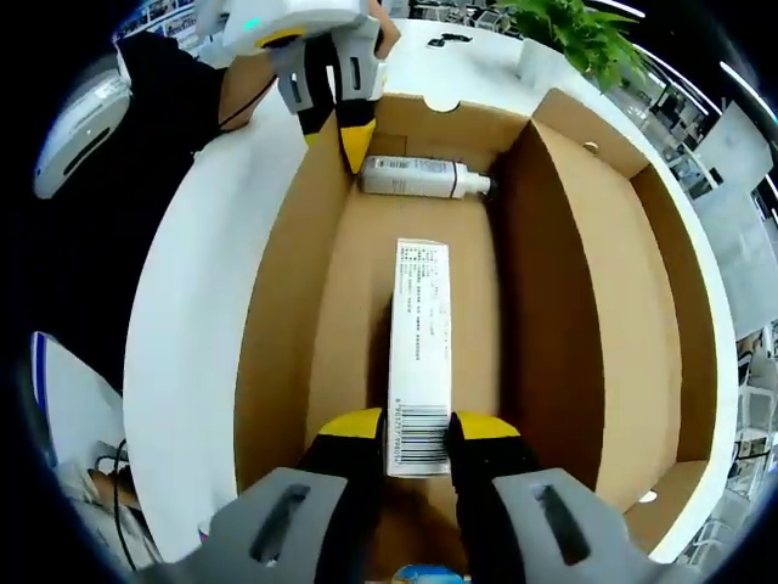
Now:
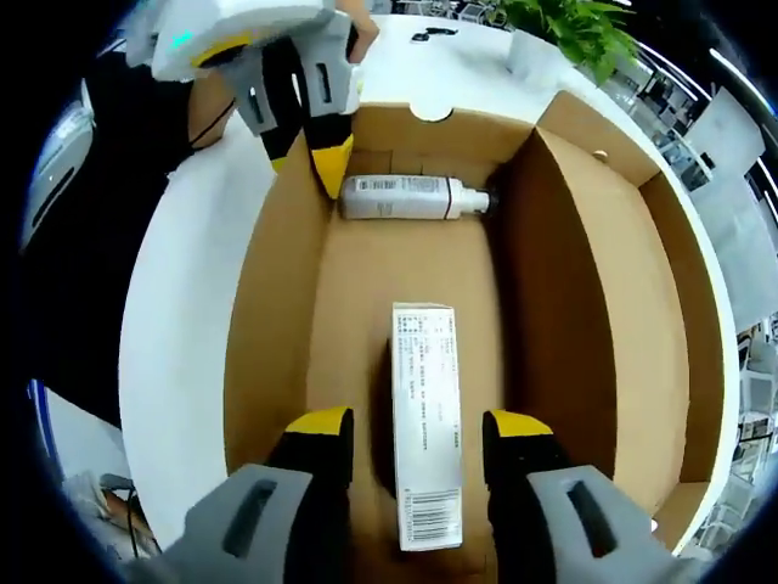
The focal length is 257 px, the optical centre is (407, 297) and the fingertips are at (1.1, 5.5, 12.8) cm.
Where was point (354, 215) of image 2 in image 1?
[372, 190]
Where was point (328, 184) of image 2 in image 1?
[352, 159]
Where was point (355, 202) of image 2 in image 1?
[373, 178]
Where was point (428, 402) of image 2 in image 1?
[422, 316]
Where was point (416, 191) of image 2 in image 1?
[427, 171]
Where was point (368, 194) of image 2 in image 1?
[385, 171]
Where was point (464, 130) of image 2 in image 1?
[470, 121]
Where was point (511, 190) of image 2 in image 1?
[509, 176]
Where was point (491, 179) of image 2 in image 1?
[493, 167]
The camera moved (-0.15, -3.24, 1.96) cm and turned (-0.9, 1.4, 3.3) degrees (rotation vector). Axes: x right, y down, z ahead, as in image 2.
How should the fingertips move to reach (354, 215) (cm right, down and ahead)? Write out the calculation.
Same point in image 1: (372, 190)
Lens distortion: too large to triangulate
Depth by eye ≈ 19.3 cm
Right of the camera ≈ -4.2 cm
Down from the camera ≈ -6.4 cm
Offset = (right, down, depth) − fingertips = (-4.2, -6.4, 19.3) − (1.1, 5.5, 12.8) = (-5.3, -11.9, 6.5) cm
Between the fingers? no
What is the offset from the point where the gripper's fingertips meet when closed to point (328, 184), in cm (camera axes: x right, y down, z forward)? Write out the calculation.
Same point in image 1: (352, 159)
Lens distortion: too large to triangulate
Depth by eye ≈ 16.0 cm
Right of the camera ≈ -5.4 cm
Down from the camera ≈ -7.8 cm
Offset = (right, down, depth) − fingertips = (-5.4, -7.8, 16.0) − (1.1, 5.5, 12.8) = (-6.5, -13.3, 3.2) cm
Between the fingers? no
